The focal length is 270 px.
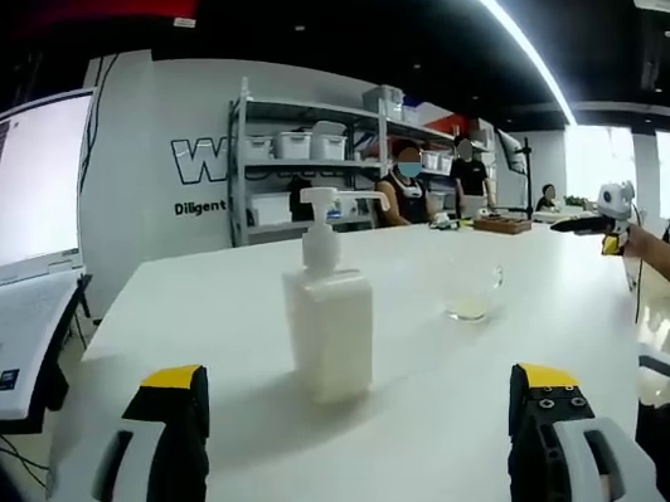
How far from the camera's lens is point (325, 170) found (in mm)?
2622

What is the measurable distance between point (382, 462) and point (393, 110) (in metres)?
3.016

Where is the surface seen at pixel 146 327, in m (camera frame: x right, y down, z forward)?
(-0.323, 0.127, 0.356)

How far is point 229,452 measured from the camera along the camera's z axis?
0.158 m

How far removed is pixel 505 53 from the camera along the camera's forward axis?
6.330 ft

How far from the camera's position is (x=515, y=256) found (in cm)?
72.8

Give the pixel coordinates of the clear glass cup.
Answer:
(472, 293)

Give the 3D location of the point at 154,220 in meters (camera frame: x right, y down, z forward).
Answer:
(-1.664, -0.277, 2.023)

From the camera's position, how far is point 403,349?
312 mm

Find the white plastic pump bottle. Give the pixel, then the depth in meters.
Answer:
[326, 329], 0.198 meters

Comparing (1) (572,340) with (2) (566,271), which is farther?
(2) (566,271)

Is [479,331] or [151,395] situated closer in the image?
[151,395]

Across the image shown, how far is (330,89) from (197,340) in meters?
3.065

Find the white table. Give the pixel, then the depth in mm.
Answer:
(428, 453), 154 mm

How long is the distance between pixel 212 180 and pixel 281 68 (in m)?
1.403

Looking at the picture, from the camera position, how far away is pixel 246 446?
16.8cm

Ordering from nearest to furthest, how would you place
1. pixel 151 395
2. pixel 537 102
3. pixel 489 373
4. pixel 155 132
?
1. pixel 151 395
2. pixel 489 373
3. pixel 155 132
4. pixel 537 102

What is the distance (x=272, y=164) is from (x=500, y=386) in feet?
7.160

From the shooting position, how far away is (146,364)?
0.854ft

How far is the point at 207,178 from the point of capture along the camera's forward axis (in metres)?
2.240
